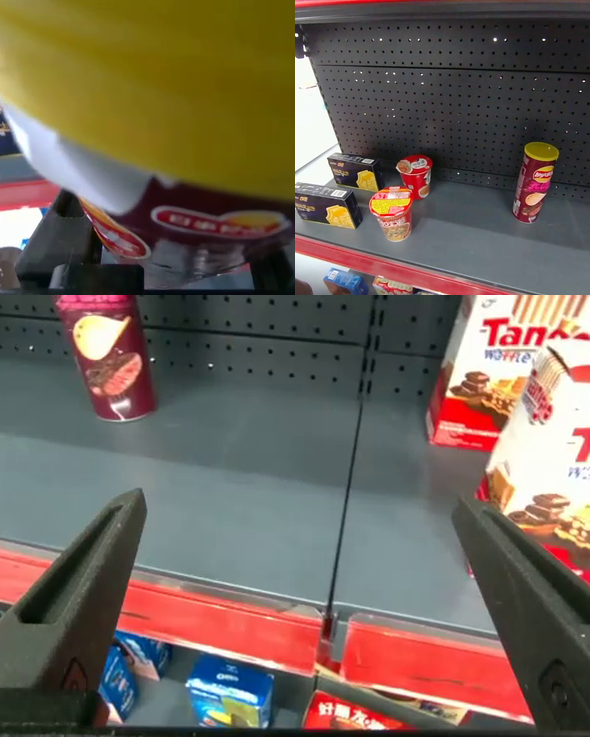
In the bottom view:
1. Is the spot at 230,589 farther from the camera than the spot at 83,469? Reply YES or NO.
NO
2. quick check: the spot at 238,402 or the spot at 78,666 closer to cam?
It's the spot at 78,666.
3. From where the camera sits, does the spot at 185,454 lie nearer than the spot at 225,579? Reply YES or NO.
NO
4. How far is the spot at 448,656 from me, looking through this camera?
0.235 metres, roughly.
